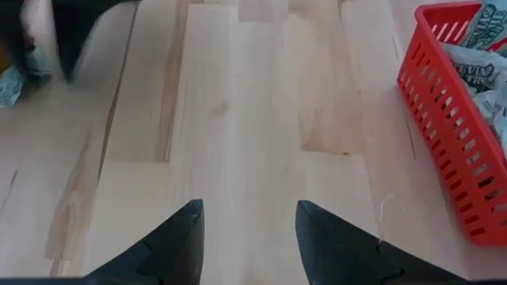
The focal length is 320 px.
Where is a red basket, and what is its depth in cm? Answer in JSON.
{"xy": [488, 196], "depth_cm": 16.3}
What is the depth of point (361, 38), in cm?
25.8
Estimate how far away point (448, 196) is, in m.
0.198
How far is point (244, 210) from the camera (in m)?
0.194
